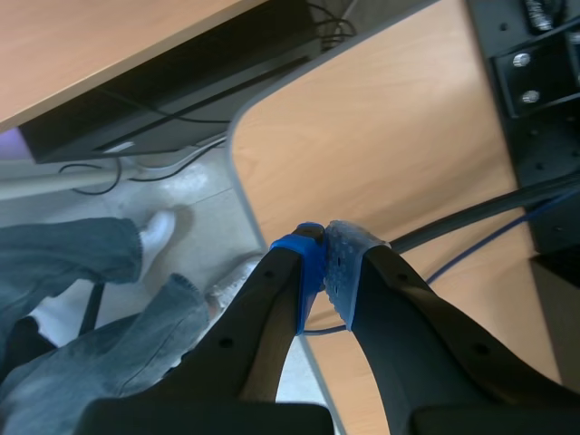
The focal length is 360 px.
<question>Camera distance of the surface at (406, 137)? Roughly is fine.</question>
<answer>around 0.32 m</answer>
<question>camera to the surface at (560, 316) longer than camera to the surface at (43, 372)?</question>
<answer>no</answer>
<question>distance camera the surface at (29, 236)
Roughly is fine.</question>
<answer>around 0.78 m</answer>
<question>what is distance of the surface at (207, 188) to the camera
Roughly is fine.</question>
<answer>around 1.08 m</answer>
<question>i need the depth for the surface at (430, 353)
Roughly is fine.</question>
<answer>around 0.07 m</answer>
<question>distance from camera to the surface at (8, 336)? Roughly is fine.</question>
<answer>around 0.78 m</answer>
